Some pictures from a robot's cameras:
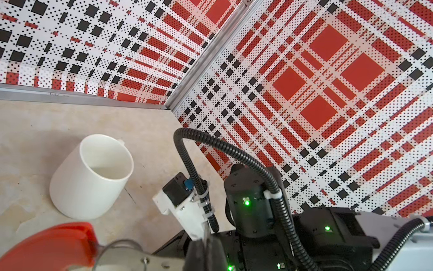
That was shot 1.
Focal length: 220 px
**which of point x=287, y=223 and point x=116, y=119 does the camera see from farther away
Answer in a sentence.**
Of point x=287, y=223 and point x=116, y=119, the more remote from the camera is point x=116, y=119.

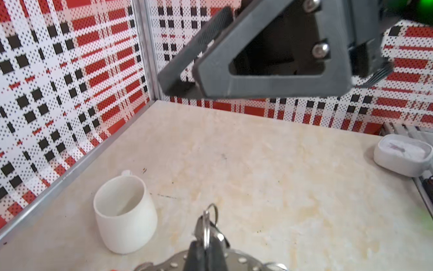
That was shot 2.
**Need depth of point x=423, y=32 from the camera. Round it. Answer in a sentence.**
Relative to the camera, point x=423, y=32 sits at a depth of 52cm.

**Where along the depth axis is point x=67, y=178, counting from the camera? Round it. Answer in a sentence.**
The camera is separated from point x=67, y=178 by 50cm.

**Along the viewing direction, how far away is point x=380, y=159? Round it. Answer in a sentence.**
The distance between the lens and point x=380, y=159 is 51cm.

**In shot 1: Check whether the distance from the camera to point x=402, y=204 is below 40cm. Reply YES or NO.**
NO

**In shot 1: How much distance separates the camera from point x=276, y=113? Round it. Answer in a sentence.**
The range from the camera to point x=276, y=113 is 69cm.

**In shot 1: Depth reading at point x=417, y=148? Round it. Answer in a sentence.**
Point x=417, y=148 appears at a camera distance of 57cm.

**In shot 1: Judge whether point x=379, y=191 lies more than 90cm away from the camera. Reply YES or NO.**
NO

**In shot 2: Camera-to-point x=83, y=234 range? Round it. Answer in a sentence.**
Point x=83, y=234 sits 39cm from the camera.

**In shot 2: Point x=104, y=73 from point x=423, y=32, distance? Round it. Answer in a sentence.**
The actual distance between point x=104, y=73 and point x=423, y=32 is close to 79cm.

